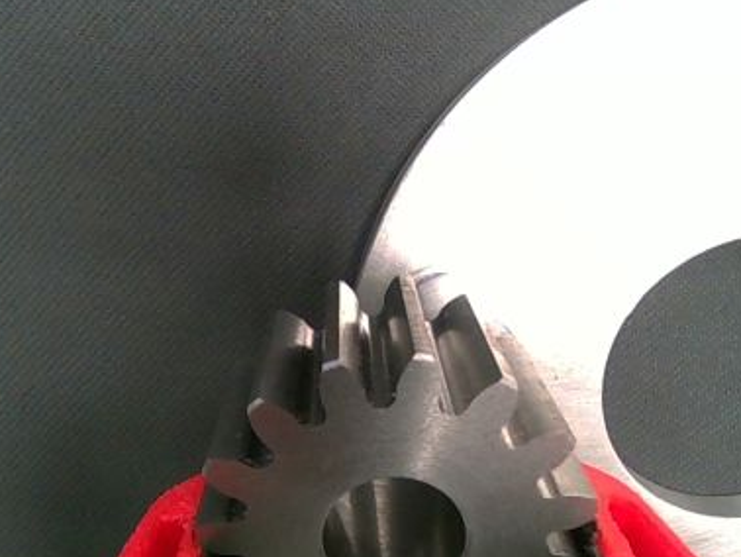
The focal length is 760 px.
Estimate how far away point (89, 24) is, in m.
0.121
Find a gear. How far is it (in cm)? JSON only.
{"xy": [459, 475], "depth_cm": 7.5}
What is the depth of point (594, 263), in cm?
12.2
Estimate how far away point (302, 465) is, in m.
0.076
